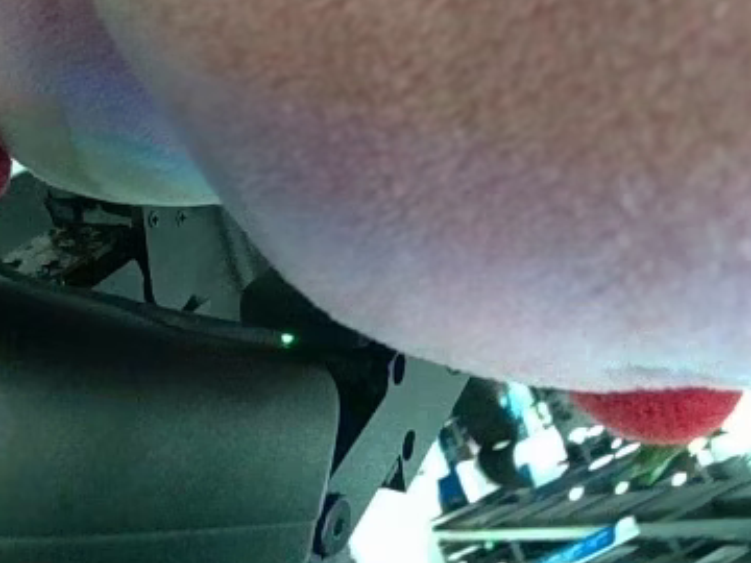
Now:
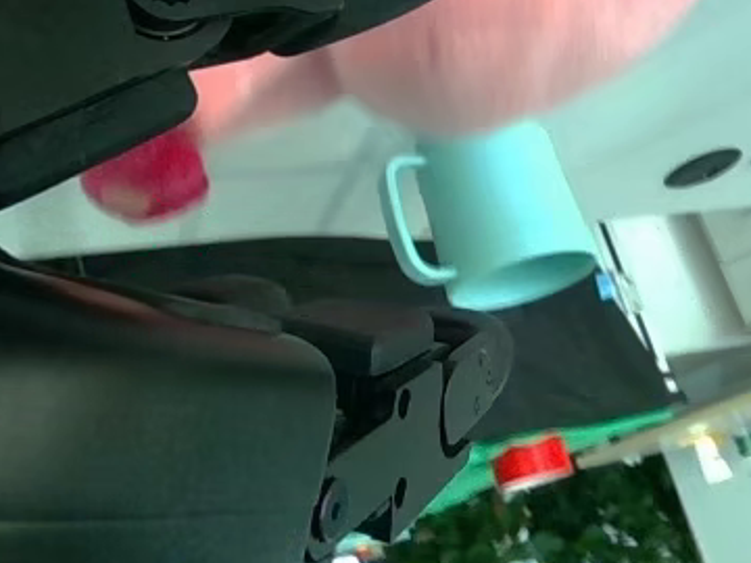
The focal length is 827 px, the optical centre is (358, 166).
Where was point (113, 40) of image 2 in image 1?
moved
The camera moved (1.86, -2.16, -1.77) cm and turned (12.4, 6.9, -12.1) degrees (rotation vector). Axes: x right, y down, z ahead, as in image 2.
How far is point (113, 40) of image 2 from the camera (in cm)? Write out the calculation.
Same point in image 1: it moved, so can't triangulate
Estimated depth ~ 8.6 cm
